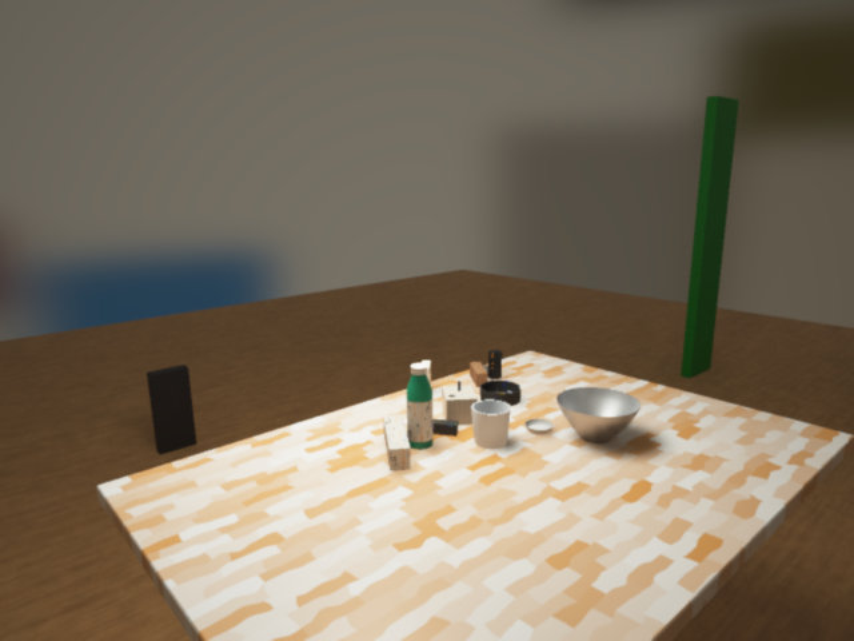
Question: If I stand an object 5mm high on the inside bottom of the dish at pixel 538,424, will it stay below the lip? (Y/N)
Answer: Y

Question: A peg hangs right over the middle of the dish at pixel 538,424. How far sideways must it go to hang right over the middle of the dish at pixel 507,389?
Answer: 179mm

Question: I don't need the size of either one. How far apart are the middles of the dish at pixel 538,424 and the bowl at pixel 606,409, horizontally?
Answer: 109mm

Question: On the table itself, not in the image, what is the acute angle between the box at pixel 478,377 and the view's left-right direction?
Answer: 84 degrees

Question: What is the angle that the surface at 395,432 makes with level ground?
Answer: 0 degrees

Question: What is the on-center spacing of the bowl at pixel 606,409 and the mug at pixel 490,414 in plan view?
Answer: 205mm

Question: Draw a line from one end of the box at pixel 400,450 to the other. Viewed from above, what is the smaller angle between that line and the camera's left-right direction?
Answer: 82 degrees

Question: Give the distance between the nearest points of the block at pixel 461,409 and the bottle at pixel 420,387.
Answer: 72mm

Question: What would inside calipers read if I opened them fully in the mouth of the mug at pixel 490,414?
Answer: 69mm

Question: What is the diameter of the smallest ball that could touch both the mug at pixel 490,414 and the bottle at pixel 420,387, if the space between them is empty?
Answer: 73mm

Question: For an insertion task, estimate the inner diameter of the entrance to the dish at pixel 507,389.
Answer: 86mm

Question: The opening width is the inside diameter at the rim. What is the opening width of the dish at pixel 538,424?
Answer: 53mm

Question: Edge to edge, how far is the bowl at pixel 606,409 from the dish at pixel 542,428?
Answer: 34mm

